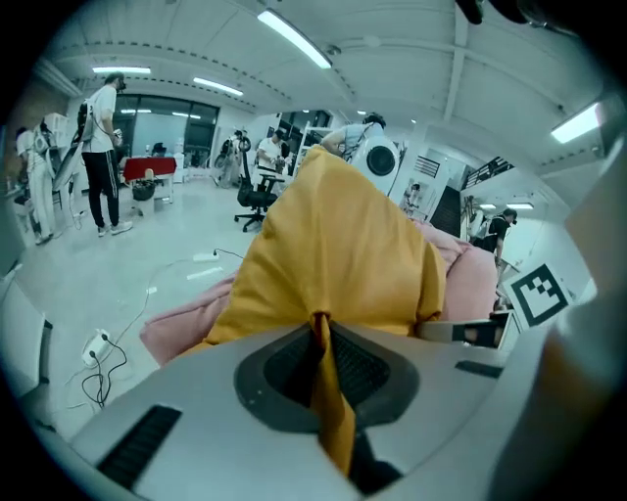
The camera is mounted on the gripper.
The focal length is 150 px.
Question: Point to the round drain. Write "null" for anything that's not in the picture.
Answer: null

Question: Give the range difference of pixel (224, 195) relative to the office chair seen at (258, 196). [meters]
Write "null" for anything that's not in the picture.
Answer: approximately 1.19 metres

